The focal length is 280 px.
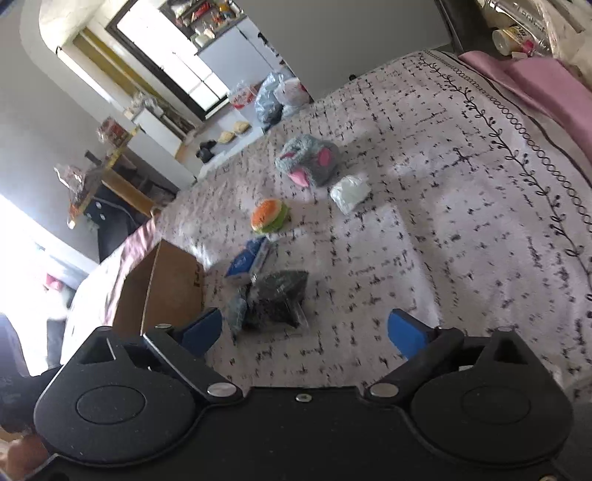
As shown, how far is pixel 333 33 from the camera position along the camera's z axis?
1.123 meters

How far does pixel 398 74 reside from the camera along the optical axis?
1.447 feet

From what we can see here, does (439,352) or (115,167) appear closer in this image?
(439,352)

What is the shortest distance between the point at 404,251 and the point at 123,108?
3404 mm

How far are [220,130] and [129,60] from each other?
1680 mm

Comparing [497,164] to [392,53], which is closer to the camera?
[497,164]

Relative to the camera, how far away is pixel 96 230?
148.2cm

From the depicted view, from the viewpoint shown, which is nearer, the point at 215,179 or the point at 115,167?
the point at 215,179

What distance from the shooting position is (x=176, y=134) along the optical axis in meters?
2.849

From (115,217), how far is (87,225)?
40.7cm

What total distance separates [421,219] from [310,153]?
0.182 metres

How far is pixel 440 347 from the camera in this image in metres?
0.074

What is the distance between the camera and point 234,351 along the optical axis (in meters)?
0.325

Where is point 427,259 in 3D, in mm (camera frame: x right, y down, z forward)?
(119, 15, 248)

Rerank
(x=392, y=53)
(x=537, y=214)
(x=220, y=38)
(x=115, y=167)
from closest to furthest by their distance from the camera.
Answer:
(x=537, y=214) → (x=392, y=53) → (x=115, y=167) → (x=220, y=38)

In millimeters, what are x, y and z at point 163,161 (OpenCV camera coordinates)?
(-1039, -609, 1786)

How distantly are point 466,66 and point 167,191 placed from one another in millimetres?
1924

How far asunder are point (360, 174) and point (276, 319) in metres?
0.223

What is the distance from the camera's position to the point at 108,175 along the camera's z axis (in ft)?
3.194

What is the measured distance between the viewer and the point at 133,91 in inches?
98.24

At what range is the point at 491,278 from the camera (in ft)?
0.652

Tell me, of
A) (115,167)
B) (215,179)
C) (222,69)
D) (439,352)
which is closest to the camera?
(439,352)

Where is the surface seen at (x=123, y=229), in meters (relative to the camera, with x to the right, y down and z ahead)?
(-1.010, -0.078, 1.309)
